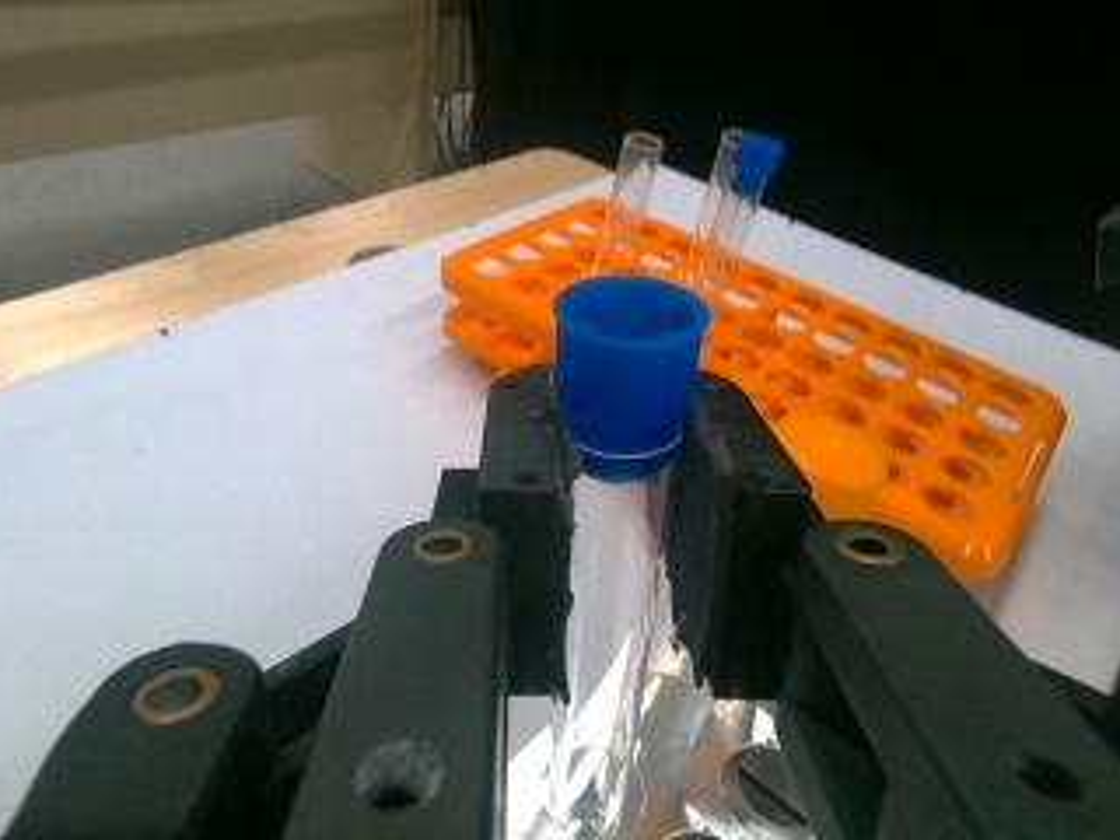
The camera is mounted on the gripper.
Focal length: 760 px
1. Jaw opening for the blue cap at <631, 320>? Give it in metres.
0.017 m
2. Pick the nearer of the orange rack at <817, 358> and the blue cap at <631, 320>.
the blue cap
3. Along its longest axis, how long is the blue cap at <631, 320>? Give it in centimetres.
2.6 cm
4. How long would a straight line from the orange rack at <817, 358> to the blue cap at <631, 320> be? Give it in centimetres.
23.4 cm
